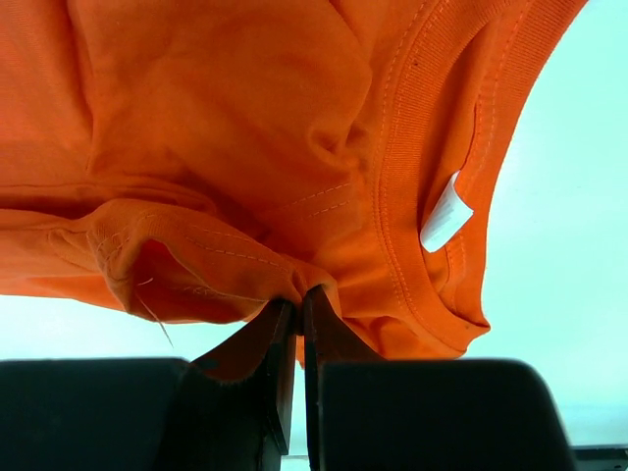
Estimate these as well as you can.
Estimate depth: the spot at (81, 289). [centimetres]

Somewhere near 21 cm.

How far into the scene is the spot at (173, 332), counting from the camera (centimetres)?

27 cm, roughly.

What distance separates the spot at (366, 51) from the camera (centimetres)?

Depth: 13 cm.

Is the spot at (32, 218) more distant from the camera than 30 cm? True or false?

false

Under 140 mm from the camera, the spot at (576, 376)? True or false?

false

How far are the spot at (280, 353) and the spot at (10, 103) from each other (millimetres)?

Looks like 161 mm.

